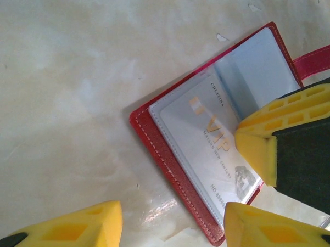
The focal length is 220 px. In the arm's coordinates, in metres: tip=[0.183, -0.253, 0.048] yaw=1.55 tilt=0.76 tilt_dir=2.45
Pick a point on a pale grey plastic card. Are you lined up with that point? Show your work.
Pale grey plastic card: at (202, 137)
Spot straight below the gripper: (141, 198)
Error right in the image ≈ 0.036 m
Error up in the image ≈ 0.037 m
Image right, in the arm's axes = (cos(yaw), sin(yaw)) = (cos(1.55), sin(1.55)) = (0.021, 1.000)
Image up, in the arm's axes = (-sin(yaw), cos(yaw)) = (-1.000, 0.021)
Move = error right × image right + error up × image up = 0.036 × (0.021, 1.000) + 0.037 × (-1.000, 0.021) = (-0.036, 0.037) m
New position = tip + move = (0.183, -0.253) + (-0.036, 0.037) = (0.147, -0.216) m
Distance to move = √((-0.036)² + 0.037²) = 0.052 m
Lined up (within 0.02 m)? 0.052 ≥ 0.02, so no
